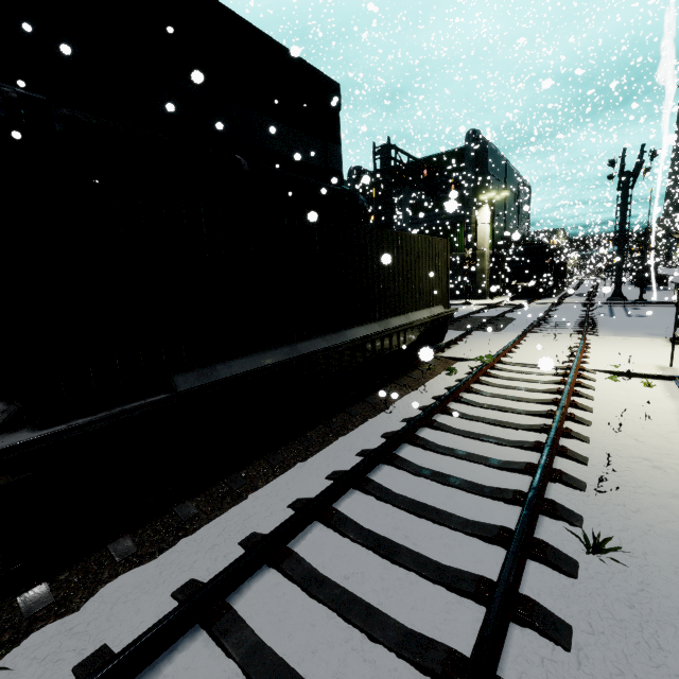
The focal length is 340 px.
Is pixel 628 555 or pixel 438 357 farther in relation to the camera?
pixel 438 357

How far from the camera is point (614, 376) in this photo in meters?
8.52

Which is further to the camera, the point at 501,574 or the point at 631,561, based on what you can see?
the point at 631,561

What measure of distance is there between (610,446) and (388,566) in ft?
14.6

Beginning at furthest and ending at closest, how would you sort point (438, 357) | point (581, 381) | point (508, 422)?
point (438, 357)
point (581, 381)
point (508, 422)

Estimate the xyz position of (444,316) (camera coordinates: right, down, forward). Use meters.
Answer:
(3.89, -0.85, 12.64)

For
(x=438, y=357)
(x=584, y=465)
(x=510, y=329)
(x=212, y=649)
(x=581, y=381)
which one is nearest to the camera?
(x=212, y=649)

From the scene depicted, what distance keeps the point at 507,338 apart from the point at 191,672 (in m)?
14.3

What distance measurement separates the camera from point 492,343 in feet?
44.1

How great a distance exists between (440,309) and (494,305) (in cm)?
1842

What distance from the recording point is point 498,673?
2.42 meters

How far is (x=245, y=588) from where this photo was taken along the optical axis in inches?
127

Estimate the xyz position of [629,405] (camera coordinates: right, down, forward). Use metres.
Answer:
(6.10, 1.39, 7.13)

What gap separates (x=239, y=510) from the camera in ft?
14.9

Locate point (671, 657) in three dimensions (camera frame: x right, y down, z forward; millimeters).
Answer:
(2504, 2400, 2564)

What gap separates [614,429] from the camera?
6121 mm

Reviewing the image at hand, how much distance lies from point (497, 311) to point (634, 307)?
353 inches

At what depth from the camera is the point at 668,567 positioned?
331 cm

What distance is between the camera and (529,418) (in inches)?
259

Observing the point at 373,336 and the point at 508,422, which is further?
the point at 373,336

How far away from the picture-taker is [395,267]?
9.61m

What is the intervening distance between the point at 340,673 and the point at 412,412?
5023mm

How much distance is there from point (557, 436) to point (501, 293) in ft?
125
